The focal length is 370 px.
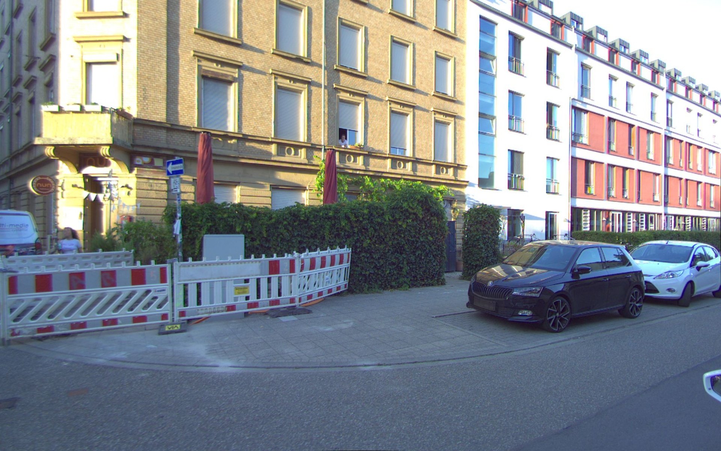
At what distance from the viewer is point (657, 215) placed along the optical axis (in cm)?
3407

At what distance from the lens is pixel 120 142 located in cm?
1206

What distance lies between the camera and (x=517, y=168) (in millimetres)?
23499

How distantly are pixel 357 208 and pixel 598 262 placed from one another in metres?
5.24

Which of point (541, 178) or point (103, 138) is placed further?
point (541, 178)

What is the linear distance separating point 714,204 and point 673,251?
141 ft

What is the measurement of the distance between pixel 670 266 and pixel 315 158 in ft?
41.3

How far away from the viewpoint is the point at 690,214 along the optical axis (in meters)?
38.0

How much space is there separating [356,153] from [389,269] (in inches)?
350

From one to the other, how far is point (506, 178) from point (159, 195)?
1895cm

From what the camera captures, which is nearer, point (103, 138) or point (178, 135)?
point (103, 138)

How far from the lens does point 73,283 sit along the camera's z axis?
5489mm

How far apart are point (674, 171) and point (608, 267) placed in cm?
3906

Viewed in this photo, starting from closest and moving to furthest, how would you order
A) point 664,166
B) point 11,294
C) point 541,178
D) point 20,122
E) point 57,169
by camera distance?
point 11,294, point 57,169, point 20,122, point 541,178, point 664,166

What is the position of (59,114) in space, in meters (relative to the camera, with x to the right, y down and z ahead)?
(-9.66, -3.47, 11.78)

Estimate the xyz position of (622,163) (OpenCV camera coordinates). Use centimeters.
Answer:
(2138, -511, 3051)

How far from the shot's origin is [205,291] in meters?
7.12

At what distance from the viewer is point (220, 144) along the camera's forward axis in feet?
46.7

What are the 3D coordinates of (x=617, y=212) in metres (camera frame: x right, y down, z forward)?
(20.87, -1.27, 30.40)

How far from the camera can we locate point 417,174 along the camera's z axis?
62.5 feet

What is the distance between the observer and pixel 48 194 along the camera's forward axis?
15.3 metres

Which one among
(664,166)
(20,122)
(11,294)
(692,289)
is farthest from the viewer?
(664,166)

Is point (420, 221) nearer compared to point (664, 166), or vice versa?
point (420, 221)
